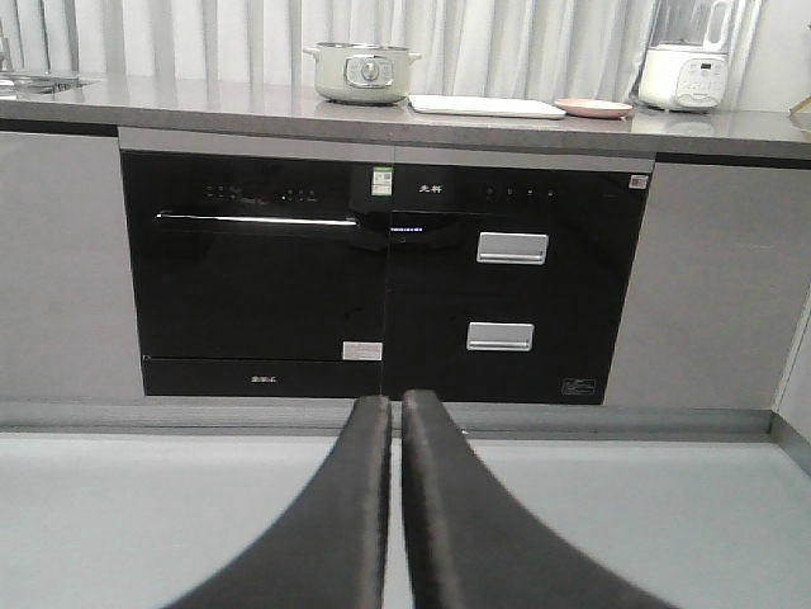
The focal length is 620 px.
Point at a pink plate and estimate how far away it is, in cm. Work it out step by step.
Position in the image: (592, 108)
Opposite edges: (560, 108), (631, 108)
Size in pixels = 631 − 560 = 71 px
Actual size ≈ 18.2 cm
Distance from the camera = focal length × actual size / size in pixels = 620 × 18.2 / 71 = 158.9 cm
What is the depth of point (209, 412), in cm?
162.9
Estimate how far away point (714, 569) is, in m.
1.307
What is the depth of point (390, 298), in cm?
152.3
